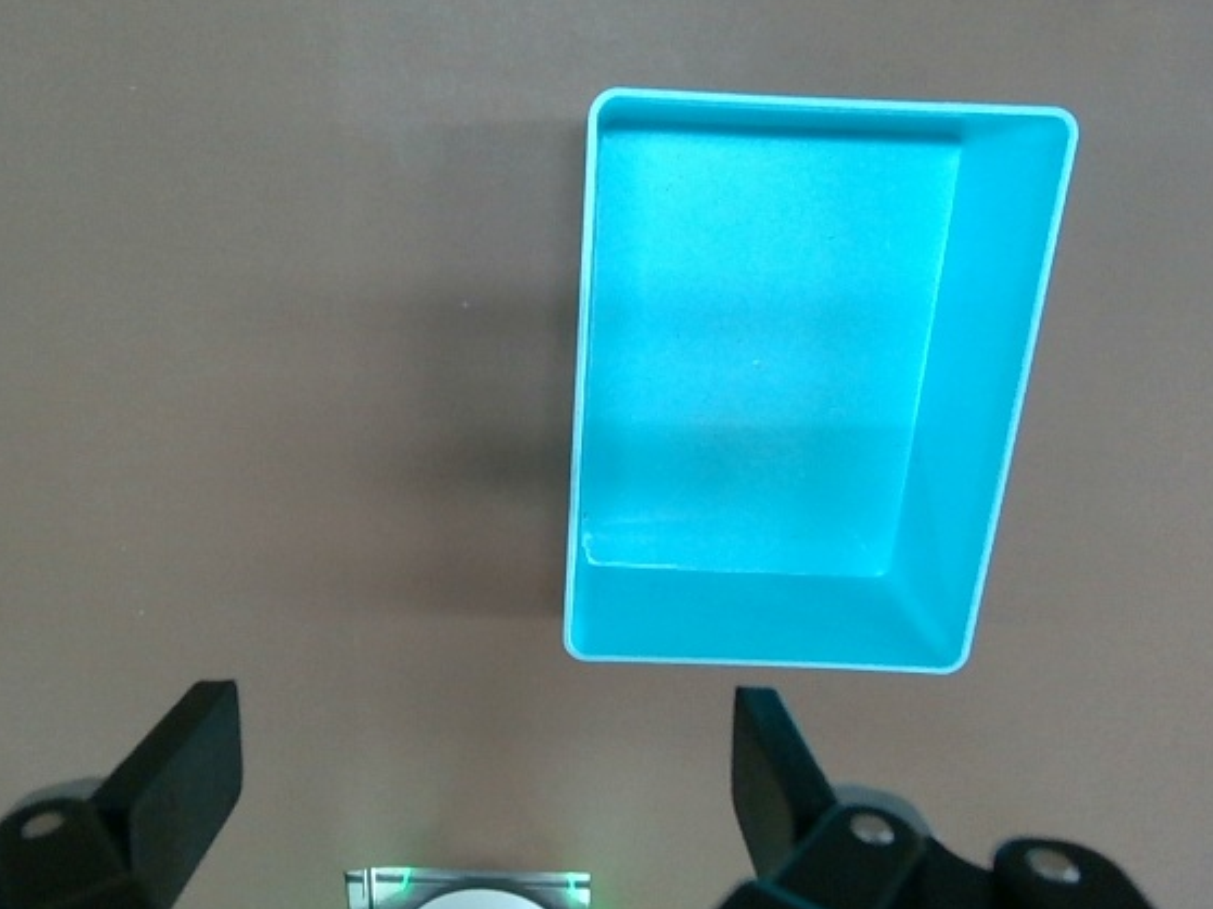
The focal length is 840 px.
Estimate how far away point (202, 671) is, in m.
0.619
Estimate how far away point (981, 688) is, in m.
0.613
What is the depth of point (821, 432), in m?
0.559
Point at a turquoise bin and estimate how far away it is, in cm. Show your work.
Location: (990, 424)
Edges: (577, 372), (1026, 394)
Size in pixels = √((1026 - 577)² + (394 - 372)²) = 450 px
Physical size ≈ 26.0 cm
Distance from the camera = focal length · physical size / size in pixels = 840 · 26.0 / 450 = 48.5 cm
